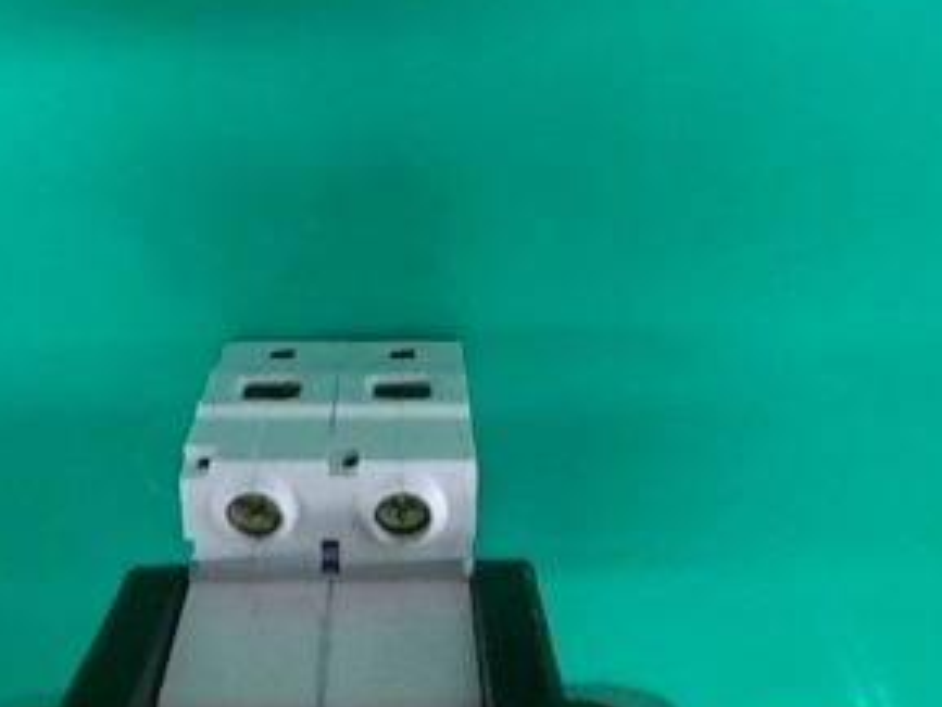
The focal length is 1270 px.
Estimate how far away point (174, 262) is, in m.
0.19
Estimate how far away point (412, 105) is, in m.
0.18
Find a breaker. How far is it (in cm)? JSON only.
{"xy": [321, 702], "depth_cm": 13.7}
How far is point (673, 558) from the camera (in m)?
0.20
